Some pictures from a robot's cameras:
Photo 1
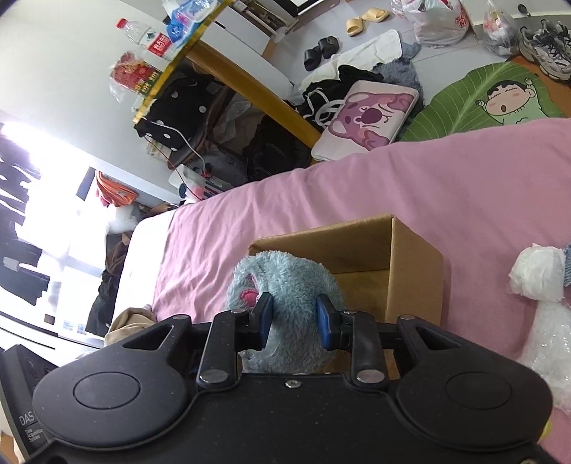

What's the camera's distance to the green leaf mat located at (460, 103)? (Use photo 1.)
Approx. 26.9 inches
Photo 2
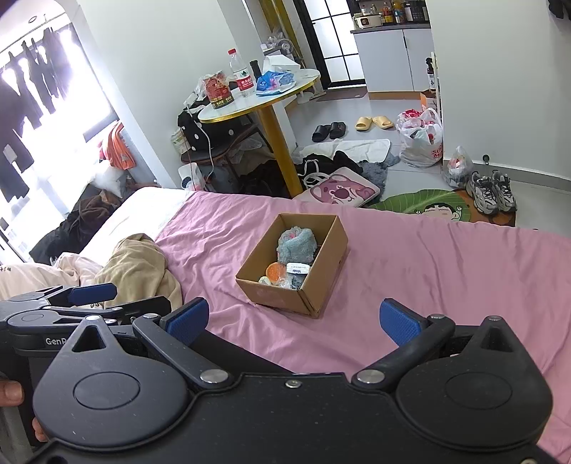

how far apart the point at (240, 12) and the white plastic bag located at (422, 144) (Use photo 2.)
Approx. 57.8 inches
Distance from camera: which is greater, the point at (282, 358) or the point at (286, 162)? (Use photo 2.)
The point at (286, 162)
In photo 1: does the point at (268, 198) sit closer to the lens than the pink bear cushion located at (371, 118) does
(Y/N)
Y
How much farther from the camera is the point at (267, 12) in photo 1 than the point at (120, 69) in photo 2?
35.9 inches
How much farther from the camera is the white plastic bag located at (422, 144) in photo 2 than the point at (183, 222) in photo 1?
26.0 inches
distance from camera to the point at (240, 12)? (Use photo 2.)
Approx. 51.0 inches
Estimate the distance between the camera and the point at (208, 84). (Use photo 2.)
Approx. 36.1 inches
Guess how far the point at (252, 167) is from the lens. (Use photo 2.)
Approx. 70.7 inches
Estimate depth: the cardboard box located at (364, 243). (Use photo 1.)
Approx. 7.4 inches
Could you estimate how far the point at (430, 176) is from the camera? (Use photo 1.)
Approx. 9.1 inches
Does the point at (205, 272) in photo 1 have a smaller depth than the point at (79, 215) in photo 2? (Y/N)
Y
